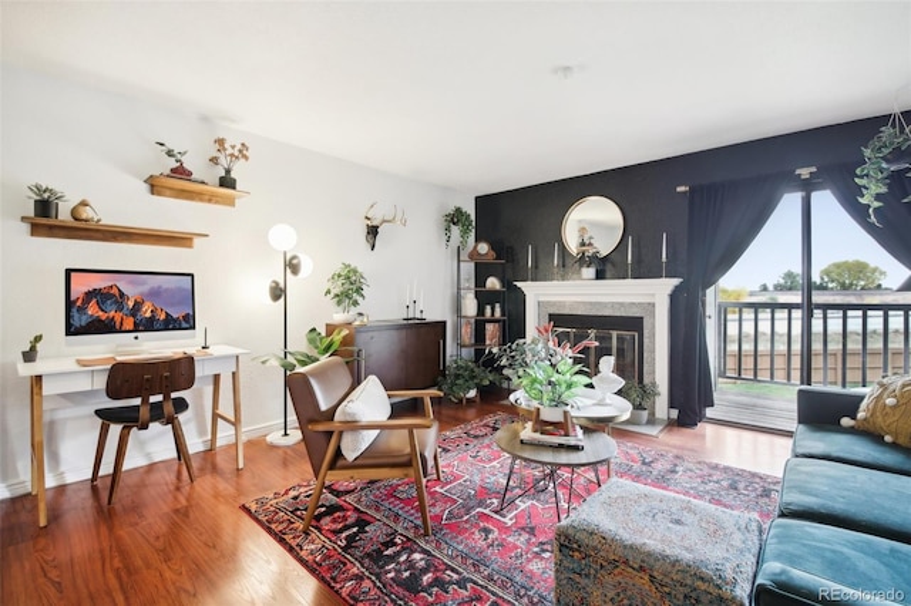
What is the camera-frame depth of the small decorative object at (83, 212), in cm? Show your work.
Edge pixels: (70, 216), (100, 216)
Actual size across the line of sight ≈ 18.7 cm
Size in pixels = 100 − 70 = 30 px
Focal length ≈ 430 px
Depth = focal length × actual size / size in pixels = 430 × 18.7 / 30 = 268.0 cm
